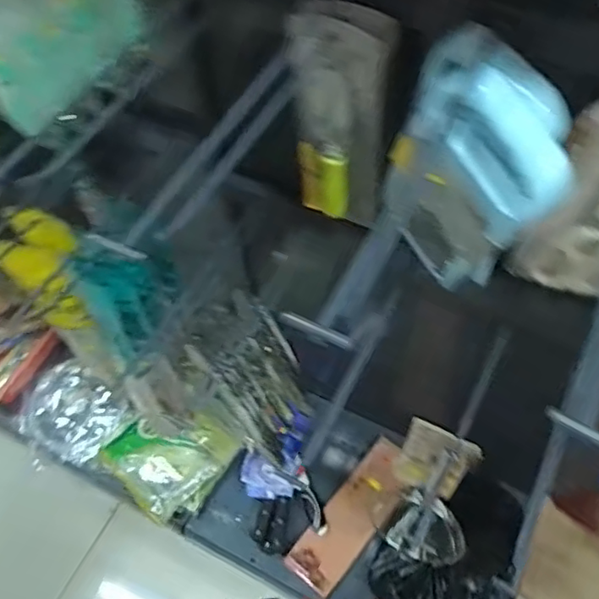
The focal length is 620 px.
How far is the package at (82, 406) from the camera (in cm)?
144.4
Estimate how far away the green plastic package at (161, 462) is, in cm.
134.8
